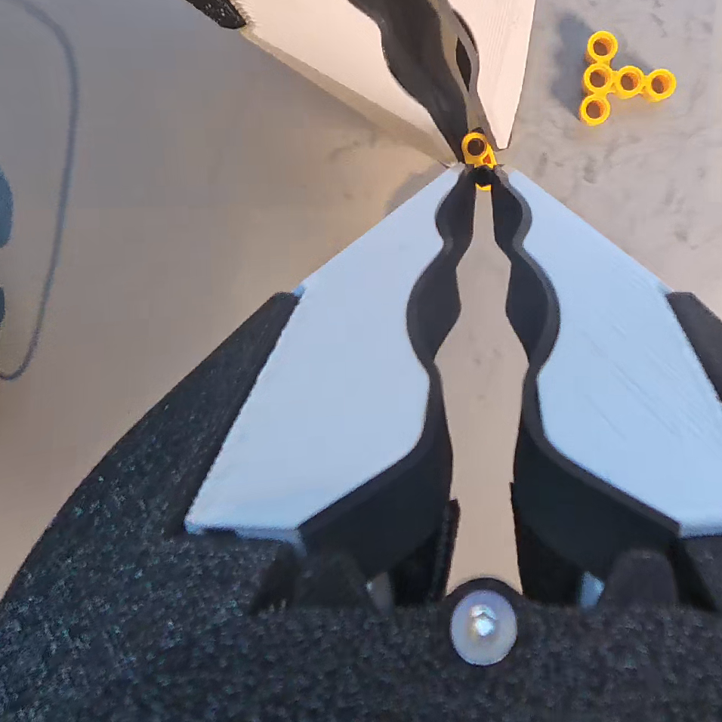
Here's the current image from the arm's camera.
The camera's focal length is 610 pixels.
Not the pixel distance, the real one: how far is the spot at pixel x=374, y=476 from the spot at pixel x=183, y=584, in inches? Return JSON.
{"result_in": 0.8}
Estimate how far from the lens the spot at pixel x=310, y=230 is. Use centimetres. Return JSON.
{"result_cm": 17.4}
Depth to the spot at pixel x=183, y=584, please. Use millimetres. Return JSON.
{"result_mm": 69}
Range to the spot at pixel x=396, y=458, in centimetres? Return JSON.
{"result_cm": 7.4}
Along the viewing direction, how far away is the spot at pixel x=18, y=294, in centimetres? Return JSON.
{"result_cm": 20.0}
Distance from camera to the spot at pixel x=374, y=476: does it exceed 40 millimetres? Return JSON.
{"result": true}
